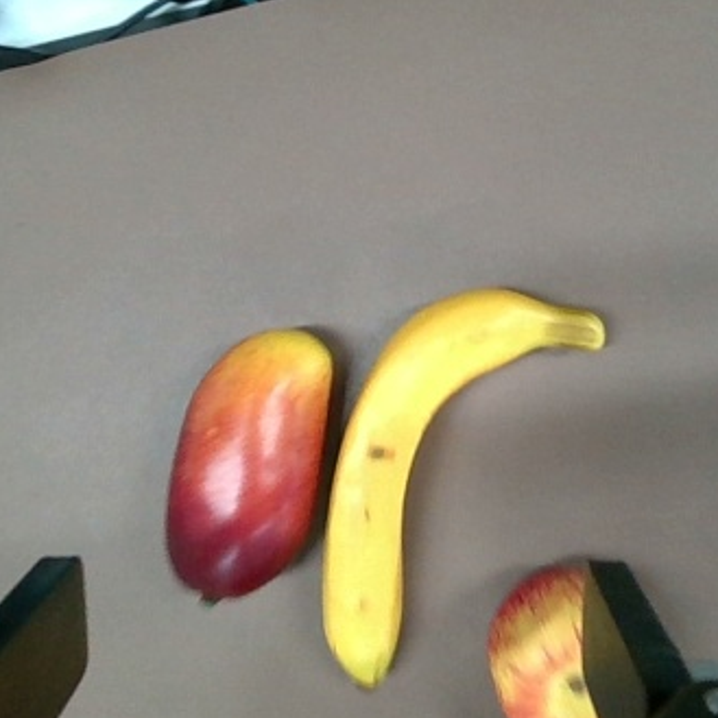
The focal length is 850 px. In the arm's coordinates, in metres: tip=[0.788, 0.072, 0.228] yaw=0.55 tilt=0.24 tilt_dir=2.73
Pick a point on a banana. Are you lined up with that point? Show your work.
Banana: pixel (402, 474)
Where the gripper would land: (435, 471)
Error right in the picture ≈ -0.011 m
Error up in the picture ≈ 0.002 m
Picture right, in the arm's axes = (cos(yaw), sin(yaw)) = (cos(0.55), sin(0.55)) = (0.853, 0.523)
Picture up, in the arm's axes = (-sin(yaw), cos(yaw)) = (-0.523, 0.853)
Move = error right × picture right + error up × picture up = -0.011 × (0.853, 0.523) + 0.002 × (-0.523, 0.853) = (-0.010, -0.004) m
Goal = tip + move = (0.788, 0.072) + (-0.010, -0.004) = (0.778, 0.068) m
Distance to move = √((-0.010)² + (-0.004)²) = 0.011 m
Lined up (within 0.02 m)? 0.011 < 0.02, so yes
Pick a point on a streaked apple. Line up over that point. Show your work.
Streaked apple: pixel (553, 671)
Where the gripper would land: (435, 471)
Error right in the picture ≈ 0.048 m
Error up in the picture ≈ -0.069 m
Picture right, in the arm's axes = (cos(yaw), sin(yaw)) = (cos(0.55), sin(0.55)) = (0.853, 0.523)
Picture up, in the arm's axes = (-sin(yaw), cos(yaw)) = (-0.523, 0.853)
Move = error right × picture right + error up × picture up = 0.048 × (0.853, 0.523) + (-0.069) × (-0.523, 0.853) = (0.077, -0.034) m
Goal = tip + move = (0.788, 0.072) + (0.077, -0.034) = (0.865, 0.038) m
Distance to move = √(0.077² + (-0.034)²) = 0.084 m
Already lined up (within 0.02 m)? 0.084 ≥ 0.02, so no
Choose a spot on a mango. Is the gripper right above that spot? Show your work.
Mango: pixel (252, 459)
Where the gripper would land: (435, 471)
Error right in the picture ≈ -0.072 m
Error up in the picture ≈ 0.011 m
Picture right, in the arm's axes = (cos(yaw), sin(yaw)) = (cos(0.55), sin(0.55)) = (0.853, 0.523)
Picture up, in the arm's axes = (-sin(yaw), cos(yaw)) = (-0.523, 0.853)
Move = error right × picture right + error up × picture up = -0.072 × (0.853, 0.523) + 0.011 × (-0.523, 0.853) = (-0.067, -0.028) m
Goal = tip + move = (0.788, 0.072) + (-0.067, -0.028) = (0.721, 0.044) m
Distance to move = √((-0.067)² + (-0.028)²) = 0.073 m
Lined up (within 0.02 m)? 0.073 ≥ 0.02, so no
